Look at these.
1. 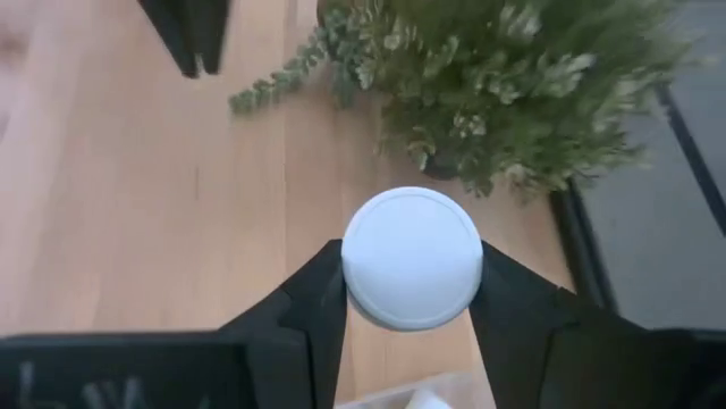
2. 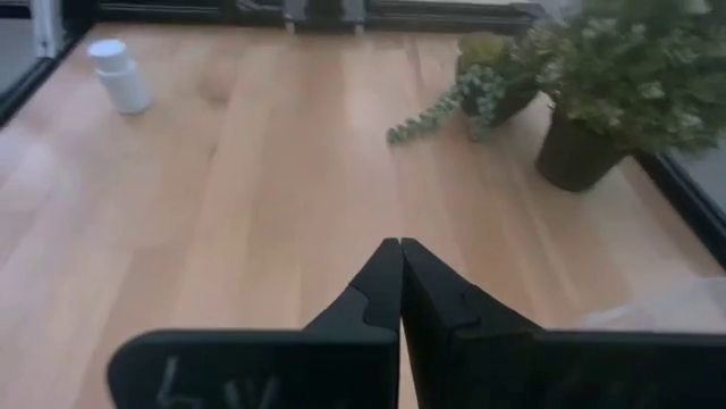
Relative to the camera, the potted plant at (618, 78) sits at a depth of 25.8cm.
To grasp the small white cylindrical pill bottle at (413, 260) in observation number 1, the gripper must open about 3.5cm.
